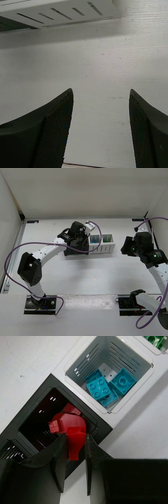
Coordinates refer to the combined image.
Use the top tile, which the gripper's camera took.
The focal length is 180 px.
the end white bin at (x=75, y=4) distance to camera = 28.0 cm
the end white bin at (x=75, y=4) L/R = left
